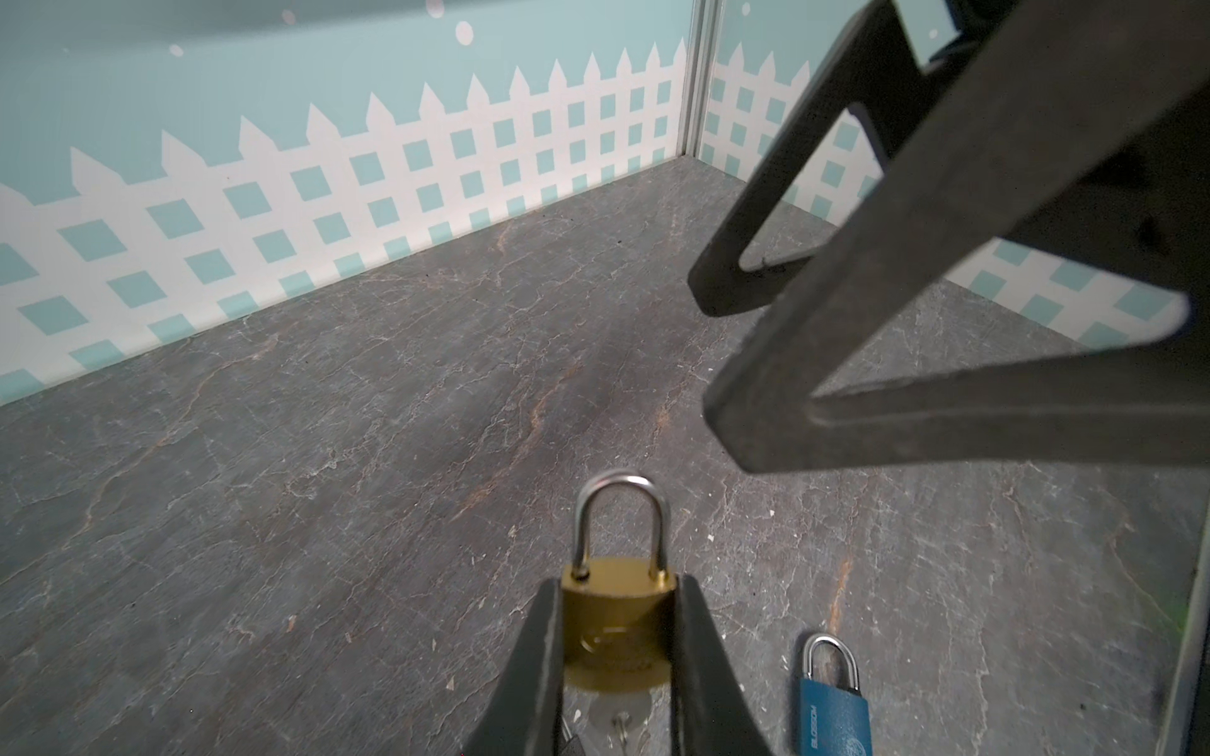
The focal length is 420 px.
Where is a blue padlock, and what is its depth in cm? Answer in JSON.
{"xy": [834, 710], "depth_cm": 23.3}
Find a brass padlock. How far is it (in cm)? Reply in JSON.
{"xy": [615, 589], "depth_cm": 8.8}
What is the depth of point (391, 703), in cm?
24.2
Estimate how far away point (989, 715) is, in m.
0.244
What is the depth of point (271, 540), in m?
0.300
